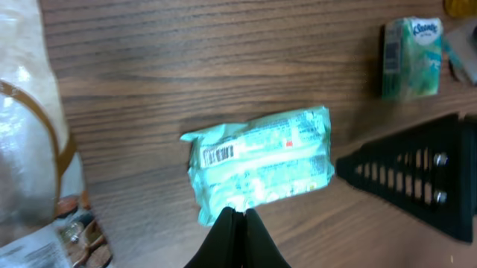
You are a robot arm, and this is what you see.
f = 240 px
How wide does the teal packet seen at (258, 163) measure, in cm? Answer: That'd be about 6.8 centimetres.
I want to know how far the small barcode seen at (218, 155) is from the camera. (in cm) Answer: Around 18.4 centimetres.
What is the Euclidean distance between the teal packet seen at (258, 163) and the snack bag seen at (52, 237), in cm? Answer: That's roughly 14.7 centimetres.
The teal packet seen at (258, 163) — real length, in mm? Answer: That's around 121 millimetres.
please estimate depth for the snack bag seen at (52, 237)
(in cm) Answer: The snack bag seen at (52, 237) sits about 15.1 centimetres away.
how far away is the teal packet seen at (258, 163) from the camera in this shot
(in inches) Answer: 7.8 inches.
